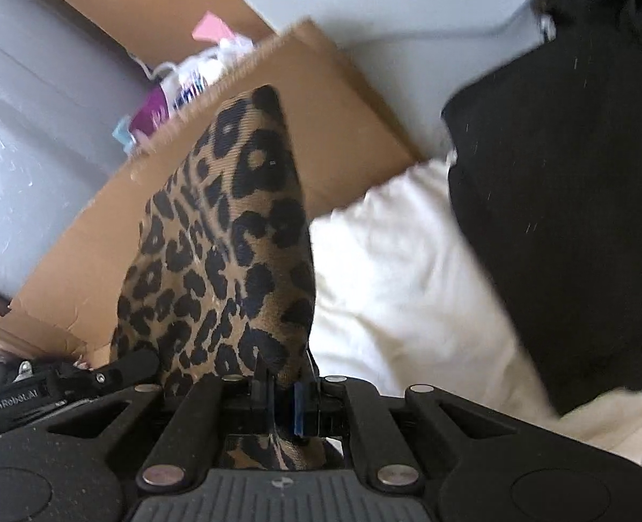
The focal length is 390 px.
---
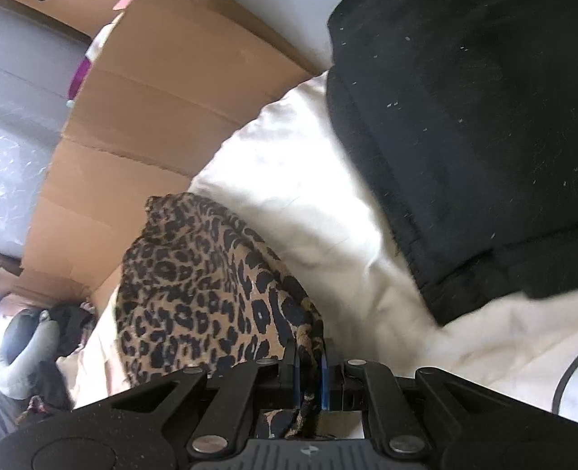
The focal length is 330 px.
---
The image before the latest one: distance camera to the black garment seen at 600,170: 23.1 centimeters
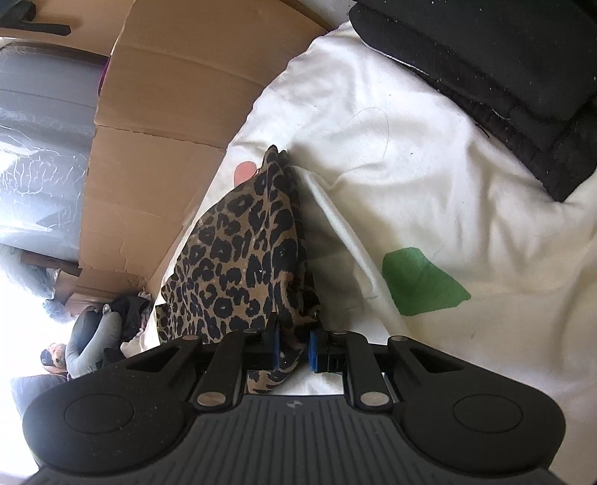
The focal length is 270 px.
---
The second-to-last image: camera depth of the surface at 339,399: 8.6 centimeters
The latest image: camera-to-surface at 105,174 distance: 35.8 centimeters
